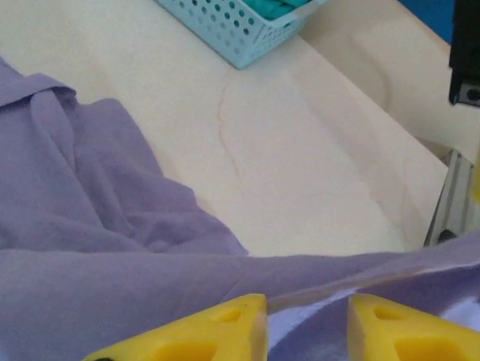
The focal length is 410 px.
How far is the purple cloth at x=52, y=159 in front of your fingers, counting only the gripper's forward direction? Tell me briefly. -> Something like 18 cm.
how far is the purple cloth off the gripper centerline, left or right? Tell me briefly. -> Should be 18 cm to the left.
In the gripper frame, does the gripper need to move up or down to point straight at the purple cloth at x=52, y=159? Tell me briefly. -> Shift down.
